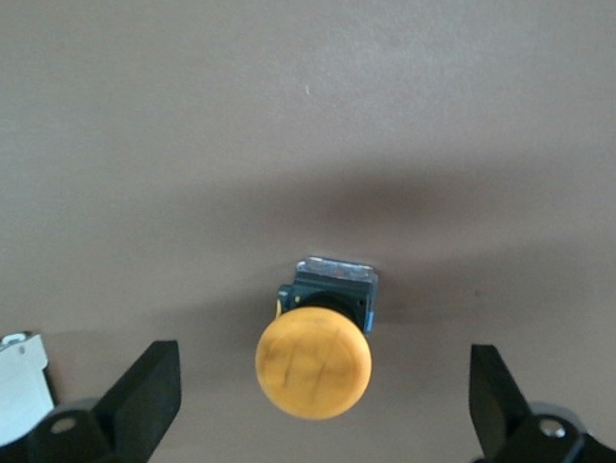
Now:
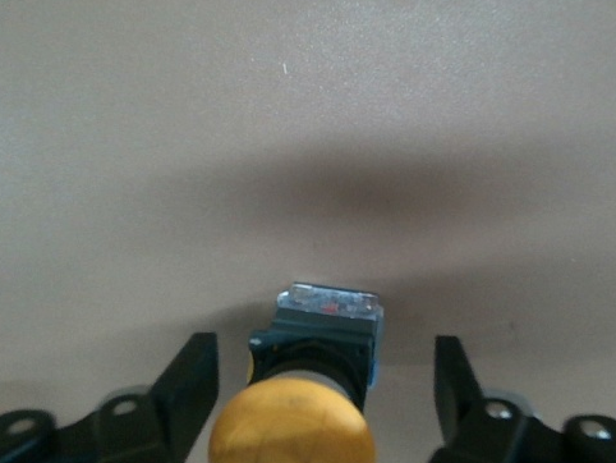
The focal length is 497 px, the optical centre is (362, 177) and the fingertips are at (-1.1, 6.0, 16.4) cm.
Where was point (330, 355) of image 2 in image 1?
[339, 301]
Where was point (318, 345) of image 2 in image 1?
[330, 295]
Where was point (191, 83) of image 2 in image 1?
[234, 99]
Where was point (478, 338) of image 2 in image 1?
[451, 301]
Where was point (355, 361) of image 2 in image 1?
[356, 308]
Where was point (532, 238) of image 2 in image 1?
[496, 230]
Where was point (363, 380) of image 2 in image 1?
[362, 322]
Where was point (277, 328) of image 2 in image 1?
[299, 284]
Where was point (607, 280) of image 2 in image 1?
[551, 262]
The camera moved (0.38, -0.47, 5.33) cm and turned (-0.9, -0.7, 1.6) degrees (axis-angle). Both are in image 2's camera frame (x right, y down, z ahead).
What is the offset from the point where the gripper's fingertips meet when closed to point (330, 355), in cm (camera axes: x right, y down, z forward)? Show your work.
Match in image 1: (339, 301)
Lens distortion: small
With the camera's turn undone = (339, 301) rotated by (0.9, 0.7, -1.6) degrees = (349, 293)
Shift in y = 293 − 355 = -62 px
Pixels from centre = 293 − 177 = 116 px
Depth = (focal length × move down − pixels from centre × move ahead) / shift = (497 × (-0.47) − 116 × 5.33) / (-62) = (-233.59 − 618.28) / (-62) = -851.87 / (-62) = 13.7 cm
Right of the camera = (x − centre x) × depth / focal length = (330 − 362) × 13.7 / 497 = -0.9 cm
Down from the camera = (y − centre y) × depth / focal length = (355 − 177) × 13.7 / 497 = 4.9 cm
From the fingertips = (right, down, depth) − fingertips = (-0.9, 4.9, 13.7) − (-1.1, 6.0, 16.4) = (0.2, -1.1, -2.7) cm
Is that point where the fingertips would close? maybe
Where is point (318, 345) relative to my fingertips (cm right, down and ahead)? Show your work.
Match in image 1: (330, 295)
Lens distortion: small
With the camera's turn undone = (330, 295) rotated by (0.9, 0.7, -1.6) degrees = (339, 287)
Shift in y = 287 − 345 = -58 px
Pixels from centre = 287 − 177 = 110 px
Depth = (focal length × move down − pixels from centre × move ahead) / shift = (497 × (-0.47) − 110 × 5.33) / (-58) = (-233.59 − 586.3) / (-58) = -819.89 / (-58) = 14.1 cm
Right of the camera = (x − centre x) × depth / focal length = (318 − 362) × 14.1 / 497 = -1.2 cm
Down from the camera = (y − centre y) × depth / focal length = (345 − 177) × 14.1 / 497 = 4.8 cm
From the fingertips = (right, down, depth) − fingertips = (-1.2, 4.8, 14.1) − (-1.1, 6.0, 16.4) = (-0.1, -1.2, -2.3) cm
Is that point where the fingertips would close? maybe
